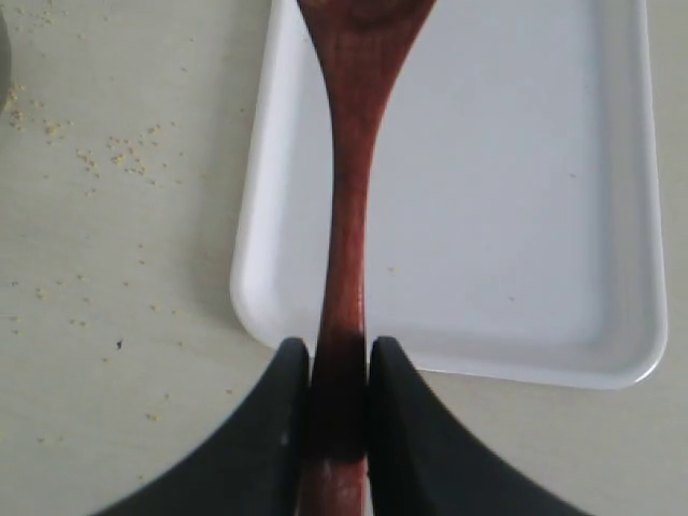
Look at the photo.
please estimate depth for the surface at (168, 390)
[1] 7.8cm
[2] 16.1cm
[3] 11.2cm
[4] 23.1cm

[4] 23.1cm

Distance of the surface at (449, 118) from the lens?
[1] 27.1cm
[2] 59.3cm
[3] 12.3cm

[1] 27.1cm

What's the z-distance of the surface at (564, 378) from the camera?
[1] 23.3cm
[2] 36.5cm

[1] 23.3cm

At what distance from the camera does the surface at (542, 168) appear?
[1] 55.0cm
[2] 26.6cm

[2] 26.6cm

